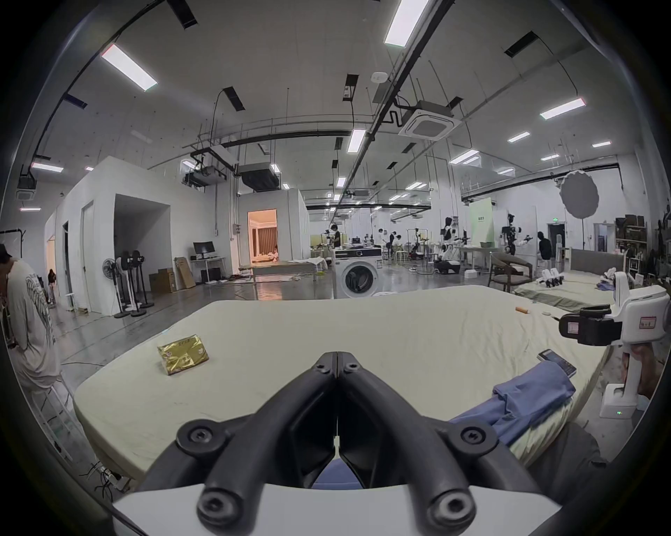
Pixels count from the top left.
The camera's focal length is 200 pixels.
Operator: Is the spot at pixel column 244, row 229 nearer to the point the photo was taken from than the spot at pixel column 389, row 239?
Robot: yes
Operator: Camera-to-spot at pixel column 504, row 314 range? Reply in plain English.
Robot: The depth is 0.70 m.
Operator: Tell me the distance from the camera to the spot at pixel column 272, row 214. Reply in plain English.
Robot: About 7.17 m from the camera.
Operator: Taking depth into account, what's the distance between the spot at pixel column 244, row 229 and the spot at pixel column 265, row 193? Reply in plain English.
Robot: 1.54 m
